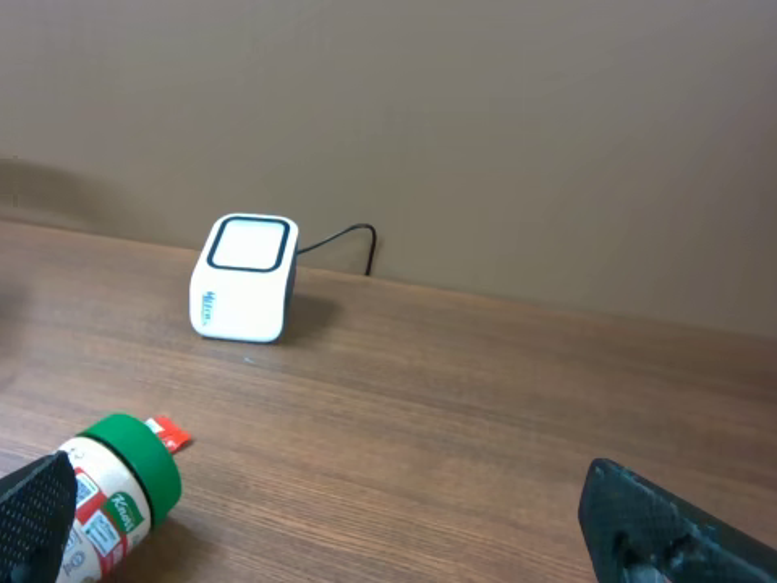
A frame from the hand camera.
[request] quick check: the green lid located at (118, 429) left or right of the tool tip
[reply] To grasp the green lid located at (118, 429), the jaws have to slide left.
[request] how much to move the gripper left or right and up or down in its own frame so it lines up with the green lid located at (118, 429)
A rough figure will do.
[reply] To center the green lid located at (118, 429) on the tool axis, the gripper moves 11 centimetres to the left and 10 centimetres down.
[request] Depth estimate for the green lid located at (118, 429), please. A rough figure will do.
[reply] Along the camera's viewing axis, the green lid located at (118, 429) is 26 centimetres out.
